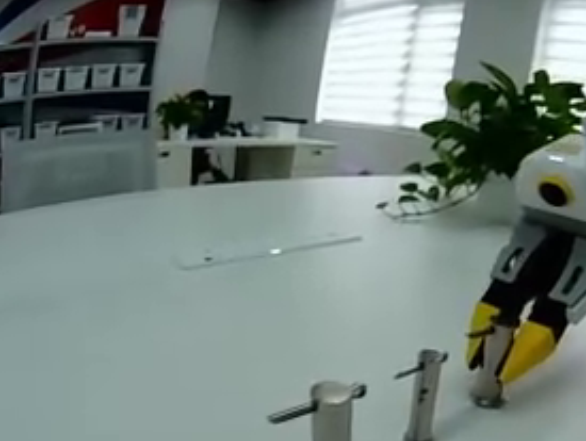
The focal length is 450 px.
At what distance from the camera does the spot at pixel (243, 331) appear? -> 38.8 cm
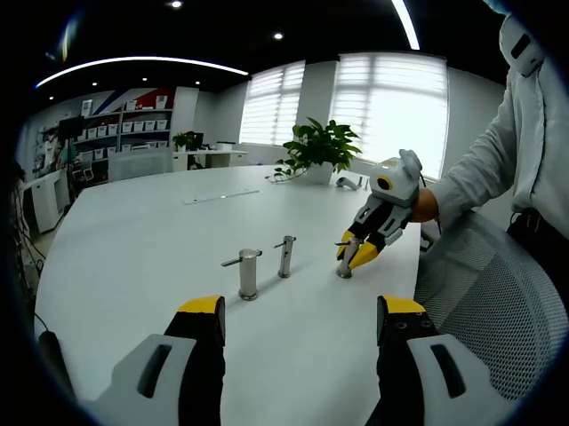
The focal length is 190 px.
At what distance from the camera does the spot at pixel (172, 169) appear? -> 90.8 cm
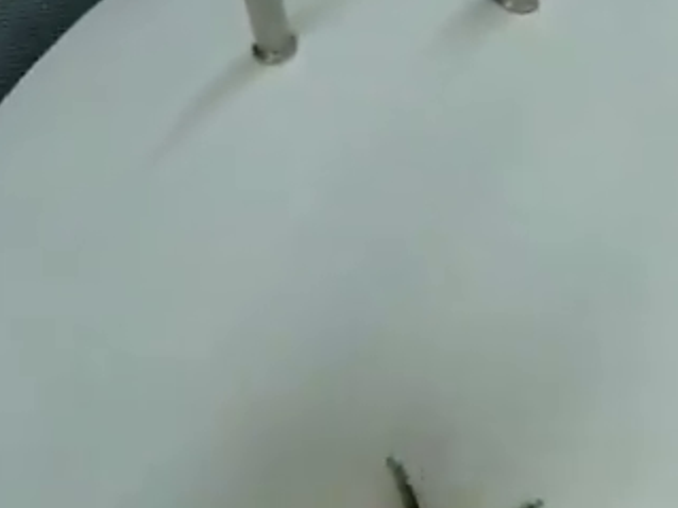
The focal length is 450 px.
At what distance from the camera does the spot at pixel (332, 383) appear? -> 12.6 cm
